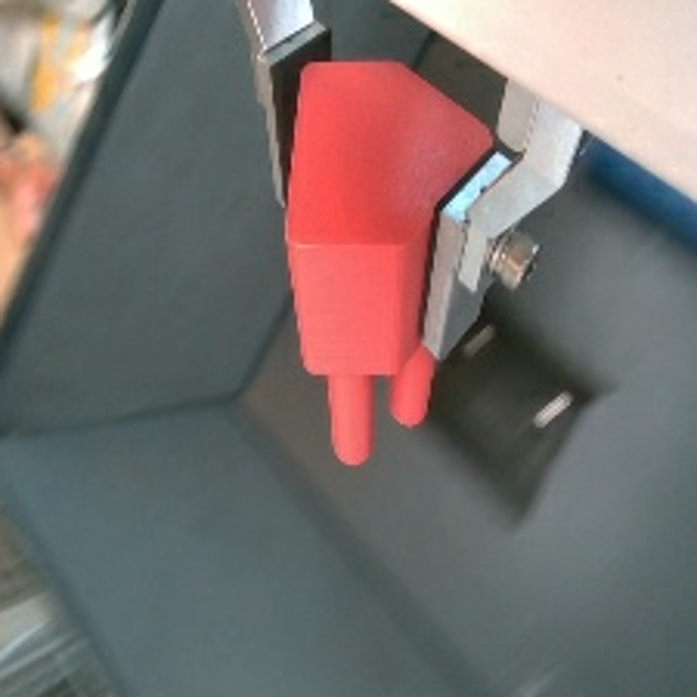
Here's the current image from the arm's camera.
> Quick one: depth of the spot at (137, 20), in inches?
15.9 in
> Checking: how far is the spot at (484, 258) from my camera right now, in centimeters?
10.8 cm
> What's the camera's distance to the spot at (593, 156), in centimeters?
39.2 cm
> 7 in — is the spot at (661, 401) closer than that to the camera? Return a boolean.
False
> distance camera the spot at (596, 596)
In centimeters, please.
40.4 cm
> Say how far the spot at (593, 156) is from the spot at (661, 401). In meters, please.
0.160 m
